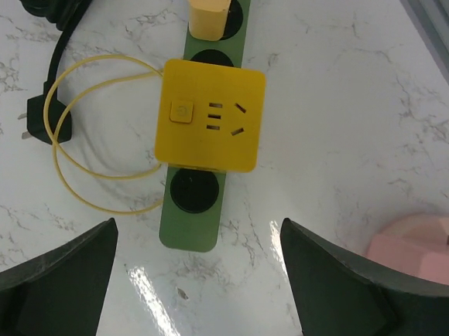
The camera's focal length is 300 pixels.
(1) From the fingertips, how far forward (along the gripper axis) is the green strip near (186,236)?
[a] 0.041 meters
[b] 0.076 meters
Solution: a
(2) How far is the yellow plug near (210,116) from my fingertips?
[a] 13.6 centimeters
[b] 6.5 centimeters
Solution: b
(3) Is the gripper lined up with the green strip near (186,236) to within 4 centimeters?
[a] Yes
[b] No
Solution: b
